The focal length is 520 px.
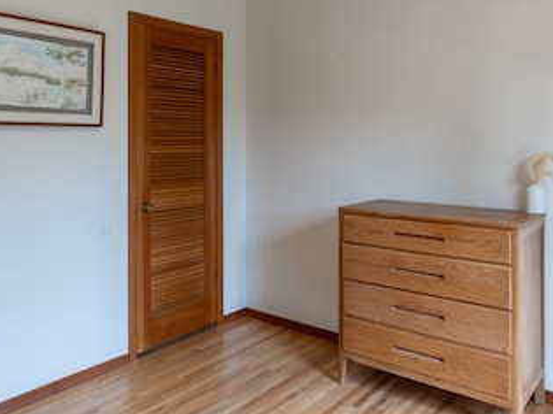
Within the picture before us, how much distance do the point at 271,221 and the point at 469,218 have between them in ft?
5.17

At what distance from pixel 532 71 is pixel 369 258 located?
4.06ft

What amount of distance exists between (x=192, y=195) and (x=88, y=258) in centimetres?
87

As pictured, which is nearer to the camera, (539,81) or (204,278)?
(539,81)

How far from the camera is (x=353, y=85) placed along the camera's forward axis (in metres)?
3.27

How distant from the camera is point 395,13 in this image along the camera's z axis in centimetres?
307

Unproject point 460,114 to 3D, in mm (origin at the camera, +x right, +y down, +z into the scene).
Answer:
(983, -512, 2932)

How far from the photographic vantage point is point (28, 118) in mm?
2358

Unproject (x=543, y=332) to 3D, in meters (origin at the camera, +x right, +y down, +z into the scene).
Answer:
(1.28, 0.59, 2.83)

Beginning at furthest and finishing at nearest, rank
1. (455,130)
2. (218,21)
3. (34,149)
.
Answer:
(218,21) → (455,130) → (34,149)

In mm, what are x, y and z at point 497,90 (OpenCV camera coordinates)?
(1131, -617, 2812)

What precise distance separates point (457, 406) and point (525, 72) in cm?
168

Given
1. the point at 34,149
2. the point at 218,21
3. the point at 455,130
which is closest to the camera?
the point at 34,149

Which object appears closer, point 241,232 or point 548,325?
point 548,325

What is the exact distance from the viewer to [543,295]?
2.81m

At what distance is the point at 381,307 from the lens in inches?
109

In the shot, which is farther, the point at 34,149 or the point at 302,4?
the point at 302,4

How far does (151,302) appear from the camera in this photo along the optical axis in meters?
3.22

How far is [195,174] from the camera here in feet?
11.3

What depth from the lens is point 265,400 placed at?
2.76 m

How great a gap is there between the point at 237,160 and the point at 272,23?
1.00 m

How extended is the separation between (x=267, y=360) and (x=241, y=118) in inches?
64.9

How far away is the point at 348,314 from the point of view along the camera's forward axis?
2.88 metres
